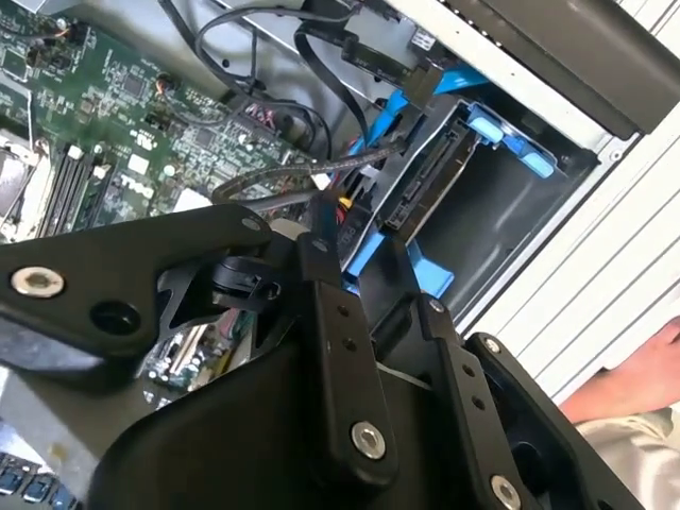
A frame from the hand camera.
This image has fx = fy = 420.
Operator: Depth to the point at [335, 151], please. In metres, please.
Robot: ~0.338 m
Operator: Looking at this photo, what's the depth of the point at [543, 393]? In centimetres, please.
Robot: ~10.6 cm
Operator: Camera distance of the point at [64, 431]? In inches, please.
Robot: ~2.4 in
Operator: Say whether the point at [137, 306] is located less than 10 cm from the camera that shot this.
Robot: yes
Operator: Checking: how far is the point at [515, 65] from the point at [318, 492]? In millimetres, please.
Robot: ~168 mm
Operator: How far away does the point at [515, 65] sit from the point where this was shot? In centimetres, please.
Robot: ~16.6 cm
